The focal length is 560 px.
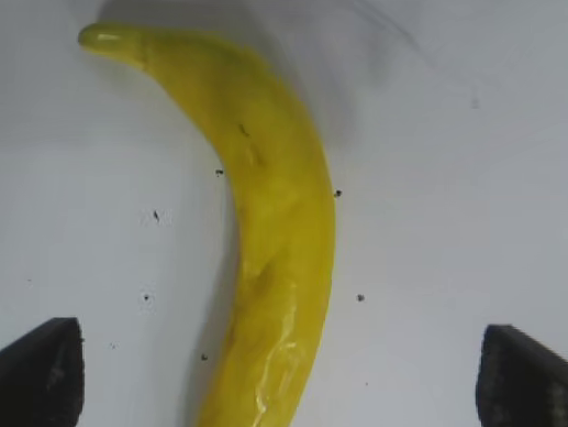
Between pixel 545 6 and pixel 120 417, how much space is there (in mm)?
233

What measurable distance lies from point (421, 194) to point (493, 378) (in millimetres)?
119

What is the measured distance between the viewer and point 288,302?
191mm

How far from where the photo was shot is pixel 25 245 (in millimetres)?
214

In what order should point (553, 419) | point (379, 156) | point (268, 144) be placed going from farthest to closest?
point (379, 156), point (268, 144), point (553, 419)

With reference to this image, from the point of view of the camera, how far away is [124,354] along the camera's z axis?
222 mm

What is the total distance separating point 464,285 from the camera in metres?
0.231

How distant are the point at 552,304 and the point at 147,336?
6.52 inches

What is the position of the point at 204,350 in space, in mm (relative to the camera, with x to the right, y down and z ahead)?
(-32, 55, 225)

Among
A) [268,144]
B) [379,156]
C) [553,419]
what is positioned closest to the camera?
[553,419]

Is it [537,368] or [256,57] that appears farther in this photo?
[256,57]

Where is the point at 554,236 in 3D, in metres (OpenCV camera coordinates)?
(0.110, 0.009, 0.232)

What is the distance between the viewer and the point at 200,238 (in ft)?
0.721

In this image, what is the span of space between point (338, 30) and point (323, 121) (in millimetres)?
35

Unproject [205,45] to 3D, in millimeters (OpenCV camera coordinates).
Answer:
(-27, -57, 194)

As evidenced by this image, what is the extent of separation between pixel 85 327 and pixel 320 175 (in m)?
0.109

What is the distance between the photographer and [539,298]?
0.235 metres

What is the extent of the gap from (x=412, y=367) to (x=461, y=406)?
2.8 cm

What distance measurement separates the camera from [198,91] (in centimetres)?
19.0

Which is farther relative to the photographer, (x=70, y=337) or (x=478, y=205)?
(x=478, y=205)

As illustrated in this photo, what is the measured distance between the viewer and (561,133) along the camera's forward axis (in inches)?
8.99

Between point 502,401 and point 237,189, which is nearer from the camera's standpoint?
point 502,401

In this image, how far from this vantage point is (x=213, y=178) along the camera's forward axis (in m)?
0.218
